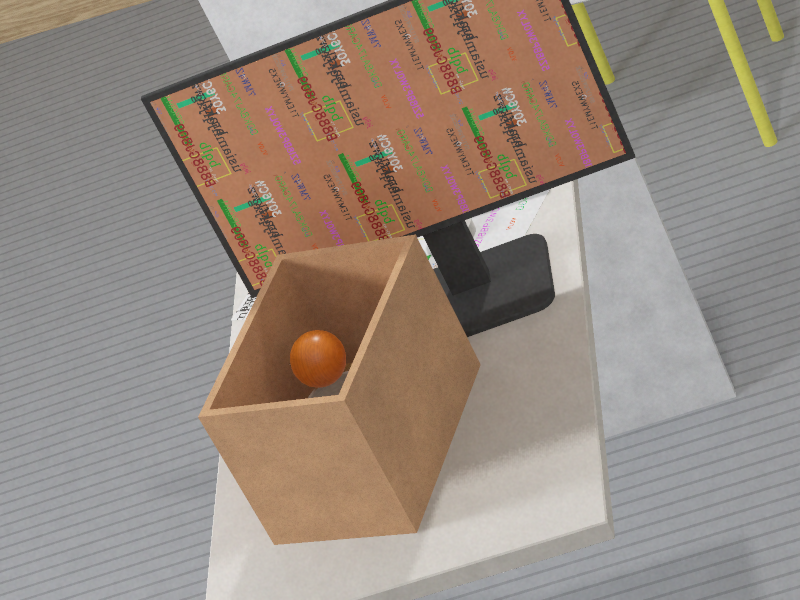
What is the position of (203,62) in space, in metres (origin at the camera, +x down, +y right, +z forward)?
(-0.597, -0.494, 6.155)

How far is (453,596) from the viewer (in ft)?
13.855

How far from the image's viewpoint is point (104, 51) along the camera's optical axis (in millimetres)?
6430

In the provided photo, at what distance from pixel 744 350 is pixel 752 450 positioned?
0.902 ft

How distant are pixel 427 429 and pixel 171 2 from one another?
3.686m

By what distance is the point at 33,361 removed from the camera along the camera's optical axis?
5371 mm

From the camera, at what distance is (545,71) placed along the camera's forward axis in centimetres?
306.9

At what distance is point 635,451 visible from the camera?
4.328 metres

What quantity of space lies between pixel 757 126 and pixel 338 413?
7.311 ft

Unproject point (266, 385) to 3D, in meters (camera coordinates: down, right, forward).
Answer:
(0.106, -0.166, 3.037)

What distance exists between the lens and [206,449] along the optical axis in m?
4.853

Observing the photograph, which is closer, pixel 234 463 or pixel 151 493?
pixel 234 463

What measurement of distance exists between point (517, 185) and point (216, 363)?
2.004 m

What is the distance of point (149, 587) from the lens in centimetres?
458.2

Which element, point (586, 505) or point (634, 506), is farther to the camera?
point (634, 506)

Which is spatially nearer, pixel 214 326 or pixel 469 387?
pixel 469 387

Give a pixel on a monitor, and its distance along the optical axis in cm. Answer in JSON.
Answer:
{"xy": [399, 140], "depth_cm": 311.9}

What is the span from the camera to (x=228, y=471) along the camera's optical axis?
318.7 centimetres
